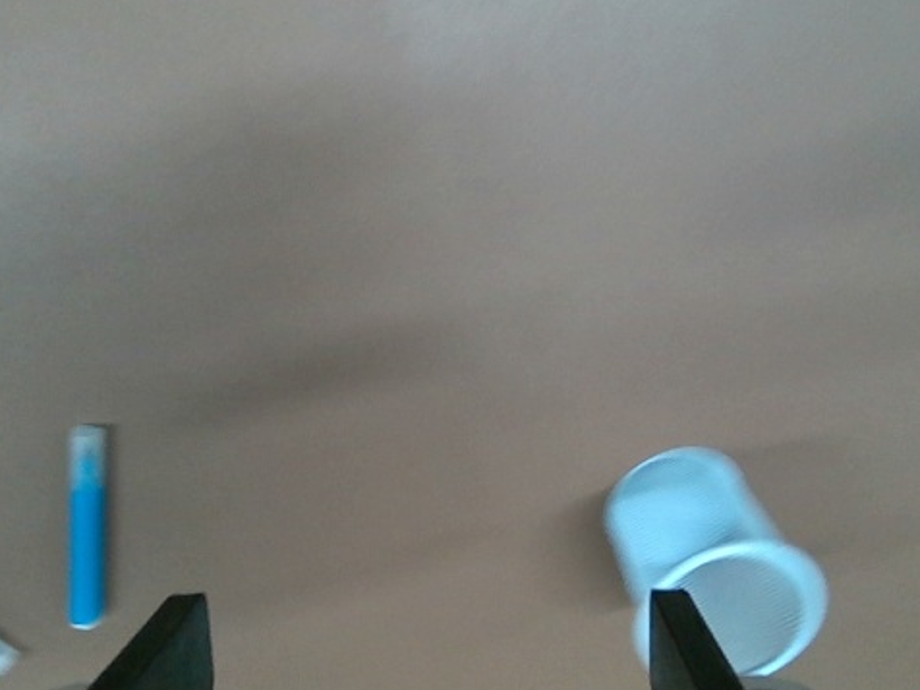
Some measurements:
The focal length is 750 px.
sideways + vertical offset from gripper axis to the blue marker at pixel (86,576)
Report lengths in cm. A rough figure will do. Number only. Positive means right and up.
-22, -11
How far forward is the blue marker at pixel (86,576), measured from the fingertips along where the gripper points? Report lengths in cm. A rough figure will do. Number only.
26
